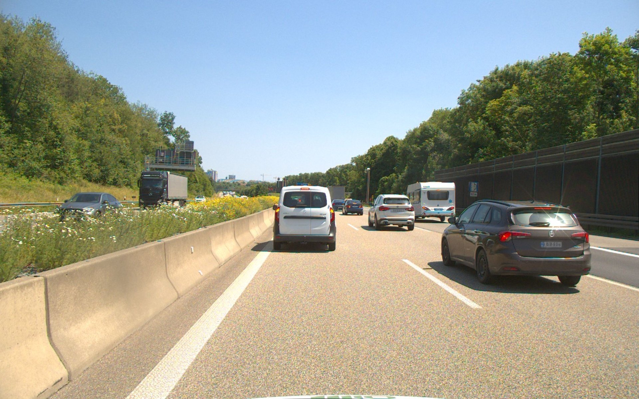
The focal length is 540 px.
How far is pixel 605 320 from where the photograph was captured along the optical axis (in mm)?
6869

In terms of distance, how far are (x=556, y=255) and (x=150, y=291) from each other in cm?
616

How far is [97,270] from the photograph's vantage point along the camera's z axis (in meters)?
5.31

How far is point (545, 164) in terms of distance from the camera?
35.5 metres

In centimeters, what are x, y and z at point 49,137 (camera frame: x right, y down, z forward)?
(-3341, -683, 6531)

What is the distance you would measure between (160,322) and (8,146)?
57.9 meters

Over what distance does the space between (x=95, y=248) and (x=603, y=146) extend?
2827cm

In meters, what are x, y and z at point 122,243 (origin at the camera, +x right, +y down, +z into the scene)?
(-2.75, 0.62, 7.30)

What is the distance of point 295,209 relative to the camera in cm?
1445

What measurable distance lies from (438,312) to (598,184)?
1005 inches

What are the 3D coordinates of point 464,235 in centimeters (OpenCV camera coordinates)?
(292, 79, 1124)

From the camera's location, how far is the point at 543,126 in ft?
135

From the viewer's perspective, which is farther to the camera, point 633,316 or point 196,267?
point 196,267

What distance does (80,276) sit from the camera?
16.2 feet

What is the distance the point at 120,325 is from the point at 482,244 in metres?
6.67

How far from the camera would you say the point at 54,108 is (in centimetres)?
6436

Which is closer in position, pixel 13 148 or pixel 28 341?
pixel 28 341

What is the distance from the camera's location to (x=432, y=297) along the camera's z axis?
8.35 meters

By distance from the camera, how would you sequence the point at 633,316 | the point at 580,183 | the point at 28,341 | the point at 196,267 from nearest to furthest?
1. the point at 28,341
2. the point at 633,316
3. the point at 196,267
4. the point at 580,183

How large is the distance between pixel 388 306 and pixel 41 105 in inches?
2653

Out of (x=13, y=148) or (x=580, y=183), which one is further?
(x=13, y=148)

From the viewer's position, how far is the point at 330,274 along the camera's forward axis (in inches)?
420

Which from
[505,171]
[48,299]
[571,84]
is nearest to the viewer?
[48,299]
